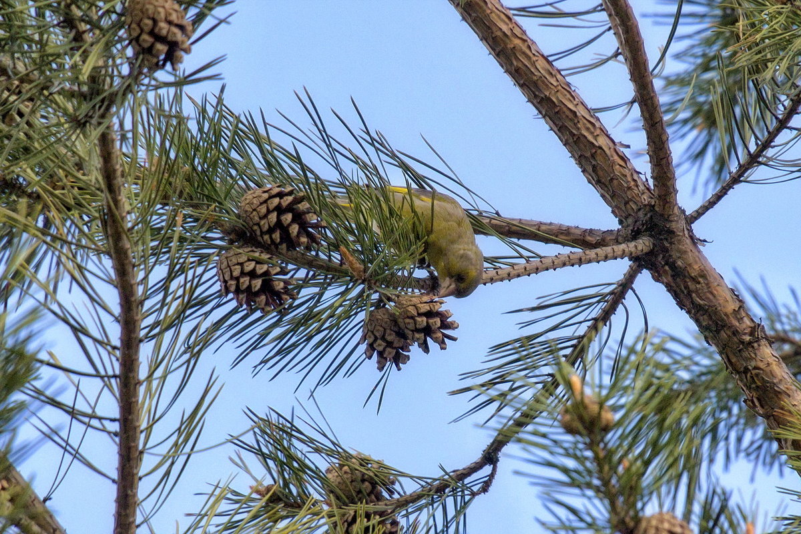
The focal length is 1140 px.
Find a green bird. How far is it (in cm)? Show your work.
Pixel: (443, 237)
Edge pixels: (412, 187), (474, 290)
Size in pixels = sqrt((474 - 412)^2 + (290 - 187)^2) = 120 px
Real size ≈ 8.9 cm
Depth = focal length * real size / size in pixels = 1140 * 8.9 / 120 = 84.5 cm
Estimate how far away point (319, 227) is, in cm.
67.5
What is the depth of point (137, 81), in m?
0.520
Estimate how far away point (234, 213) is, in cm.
67.2
